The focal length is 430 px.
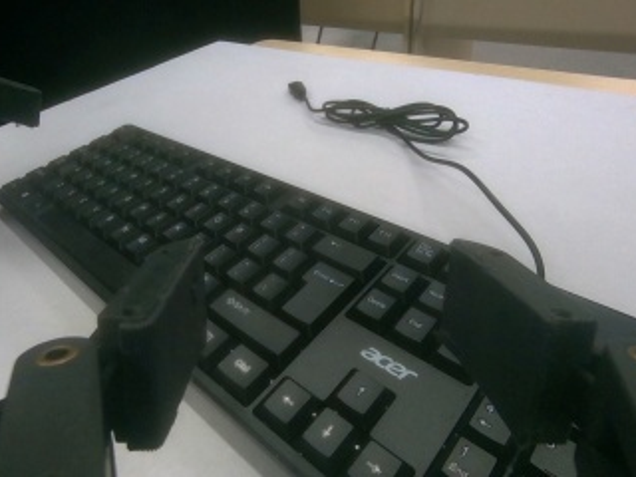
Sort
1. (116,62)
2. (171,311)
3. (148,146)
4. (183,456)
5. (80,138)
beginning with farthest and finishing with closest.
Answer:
(116,62) > (80,138) > (148,146) > (183,456) > (171,311)

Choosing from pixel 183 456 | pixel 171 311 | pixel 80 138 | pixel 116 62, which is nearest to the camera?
pixel 171 311

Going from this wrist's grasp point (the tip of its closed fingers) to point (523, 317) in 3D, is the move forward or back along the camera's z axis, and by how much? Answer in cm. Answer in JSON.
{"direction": "back", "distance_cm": 3.8}

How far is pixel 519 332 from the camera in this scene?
76 mm

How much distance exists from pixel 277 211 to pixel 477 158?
0.525 feet

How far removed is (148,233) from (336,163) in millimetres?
150

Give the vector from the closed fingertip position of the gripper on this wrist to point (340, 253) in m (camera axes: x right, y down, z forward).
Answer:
(0.010, 0.001, 0.105)

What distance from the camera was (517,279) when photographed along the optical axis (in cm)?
8.1

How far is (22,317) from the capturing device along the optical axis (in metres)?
0.230

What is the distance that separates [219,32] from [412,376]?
671 millimetres

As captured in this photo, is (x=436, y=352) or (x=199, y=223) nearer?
(x=436, y=352)

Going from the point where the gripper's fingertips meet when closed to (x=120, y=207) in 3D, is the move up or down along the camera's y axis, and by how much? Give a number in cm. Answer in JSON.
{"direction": "up", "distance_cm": 2.6}

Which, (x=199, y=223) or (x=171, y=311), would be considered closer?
(x=171, y=311)

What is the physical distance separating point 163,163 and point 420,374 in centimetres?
23.4

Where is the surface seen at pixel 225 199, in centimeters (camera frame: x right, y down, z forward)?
(-5.7, -2.4, 26.4)

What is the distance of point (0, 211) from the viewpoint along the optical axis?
0.317 m

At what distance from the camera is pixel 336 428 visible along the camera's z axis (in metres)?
0.152

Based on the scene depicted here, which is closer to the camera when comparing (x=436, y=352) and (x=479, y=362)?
(x=479, y=362)

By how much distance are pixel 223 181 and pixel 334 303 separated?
0.134 m

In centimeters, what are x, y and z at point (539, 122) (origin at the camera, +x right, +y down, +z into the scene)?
(17.4, -9.2, 35.2)

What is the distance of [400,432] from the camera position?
150 millimetres

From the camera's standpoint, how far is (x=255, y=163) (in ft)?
1.125

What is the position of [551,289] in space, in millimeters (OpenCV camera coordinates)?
(41, 9, 79)

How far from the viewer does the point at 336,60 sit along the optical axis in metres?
0.522

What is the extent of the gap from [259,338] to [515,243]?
15.2 cm

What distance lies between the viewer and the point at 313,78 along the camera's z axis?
0.482 m

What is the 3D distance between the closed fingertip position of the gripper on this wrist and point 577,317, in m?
0.059
